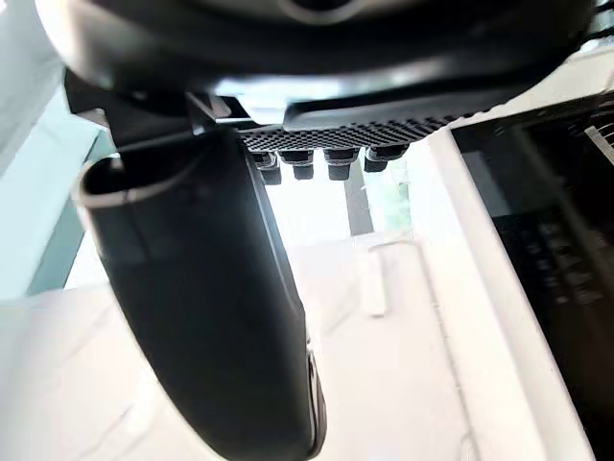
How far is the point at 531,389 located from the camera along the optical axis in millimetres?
305

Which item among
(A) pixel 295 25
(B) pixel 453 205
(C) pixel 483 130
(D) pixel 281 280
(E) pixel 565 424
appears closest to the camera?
(A) pixel 295 25

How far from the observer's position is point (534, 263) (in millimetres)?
401

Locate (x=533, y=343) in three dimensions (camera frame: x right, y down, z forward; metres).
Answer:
(0.247, 0.121, 0.323)

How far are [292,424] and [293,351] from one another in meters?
0.018

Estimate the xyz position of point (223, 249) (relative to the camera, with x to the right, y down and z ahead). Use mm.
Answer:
(-17, 3, 56)

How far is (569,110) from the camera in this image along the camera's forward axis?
510 millimetres

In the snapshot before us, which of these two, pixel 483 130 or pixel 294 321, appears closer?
pixel 294 321

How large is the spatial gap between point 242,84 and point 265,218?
2.6cm

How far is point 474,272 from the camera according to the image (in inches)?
15.33

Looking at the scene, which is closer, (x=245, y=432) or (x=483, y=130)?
(x=245, y=432)

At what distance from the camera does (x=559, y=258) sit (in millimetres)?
397

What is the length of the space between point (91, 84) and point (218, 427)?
0.073 meters

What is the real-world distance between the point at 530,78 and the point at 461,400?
0.847 meters

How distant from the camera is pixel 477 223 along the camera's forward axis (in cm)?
41.0

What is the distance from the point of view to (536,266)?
399 mm

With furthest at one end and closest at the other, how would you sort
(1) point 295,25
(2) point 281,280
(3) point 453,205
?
(3) point 453,205 → (2) point 281,280 → (1) point 295,25

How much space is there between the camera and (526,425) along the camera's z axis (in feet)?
0.969

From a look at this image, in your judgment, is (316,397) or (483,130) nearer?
(316,397)

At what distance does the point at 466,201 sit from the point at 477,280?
122mm

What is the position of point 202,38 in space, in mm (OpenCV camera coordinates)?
(-16, -29, 42)

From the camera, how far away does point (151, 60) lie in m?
0.044
